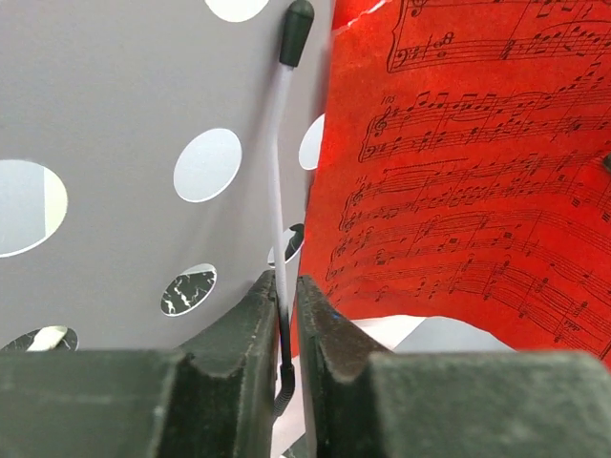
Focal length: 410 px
Q1. From where the camera stands, is the surface at <335, 43> or the surface at <260, 341> closer?
A1. the surface at <260, 341>

Q2. Work out how far the surface at <415, 249> is from the camera's viewpoint.
A2. ~21.7 centimeters

Q3. Checking: how far is the surface at <528, 337> from my camera right now?
A3. ~23.4 centimeters

